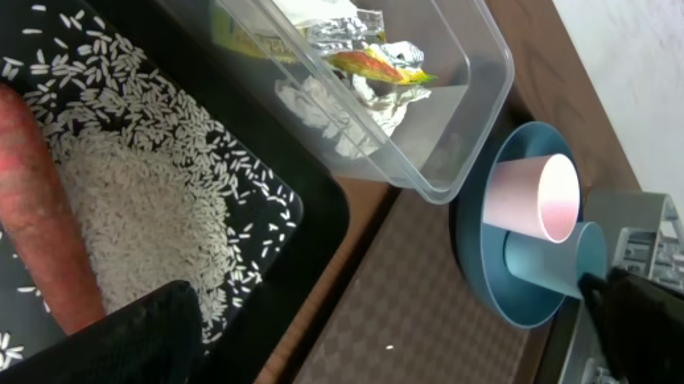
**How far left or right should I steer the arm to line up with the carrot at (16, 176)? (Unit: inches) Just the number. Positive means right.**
-6.2

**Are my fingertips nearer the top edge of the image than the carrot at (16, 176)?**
No.

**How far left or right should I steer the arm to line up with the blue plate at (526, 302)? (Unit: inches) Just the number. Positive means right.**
5.2

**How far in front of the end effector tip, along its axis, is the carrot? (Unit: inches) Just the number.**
3.2

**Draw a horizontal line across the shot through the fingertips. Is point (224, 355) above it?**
No.

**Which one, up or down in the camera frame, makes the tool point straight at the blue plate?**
down

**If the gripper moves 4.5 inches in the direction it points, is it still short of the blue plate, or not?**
Yes.

